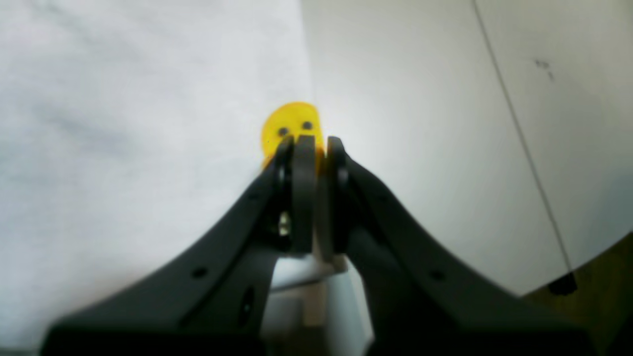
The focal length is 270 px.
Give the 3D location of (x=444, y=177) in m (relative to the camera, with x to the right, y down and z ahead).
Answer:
(0.071, 0.000, 0.152)

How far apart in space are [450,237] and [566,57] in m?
0.151

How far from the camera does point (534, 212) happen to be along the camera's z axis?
0.527 ft

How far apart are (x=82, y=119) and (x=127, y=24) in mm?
50

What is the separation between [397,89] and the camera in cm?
15.2

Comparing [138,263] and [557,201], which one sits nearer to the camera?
[138,263]

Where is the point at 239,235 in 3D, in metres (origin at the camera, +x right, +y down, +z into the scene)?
(-0.020, 0.014, 0.068)

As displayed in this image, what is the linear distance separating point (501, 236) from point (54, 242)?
0.220 m

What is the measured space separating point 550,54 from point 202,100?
8.65 inches

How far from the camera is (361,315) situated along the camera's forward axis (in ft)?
0.423

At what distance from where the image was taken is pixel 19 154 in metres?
0.114

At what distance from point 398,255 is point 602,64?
0.241 meters

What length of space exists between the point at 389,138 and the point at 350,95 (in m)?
0.032

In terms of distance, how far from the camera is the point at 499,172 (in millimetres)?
159

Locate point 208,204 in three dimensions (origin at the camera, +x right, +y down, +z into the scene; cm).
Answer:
(-5.0, 1.2, 12.6)

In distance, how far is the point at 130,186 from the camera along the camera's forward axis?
12.1 cm

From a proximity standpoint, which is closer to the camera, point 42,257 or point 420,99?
point 42,257

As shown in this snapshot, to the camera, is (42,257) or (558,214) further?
(558,214)

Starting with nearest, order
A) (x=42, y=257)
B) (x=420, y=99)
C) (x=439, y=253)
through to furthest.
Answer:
(x=439, y=253) → (x=42, y=257) → (x=420, y=99)

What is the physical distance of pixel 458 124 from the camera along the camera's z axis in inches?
6.18

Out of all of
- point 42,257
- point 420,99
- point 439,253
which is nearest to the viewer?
point 439,253

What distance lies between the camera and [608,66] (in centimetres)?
18.7

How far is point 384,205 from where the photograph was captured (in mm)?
78
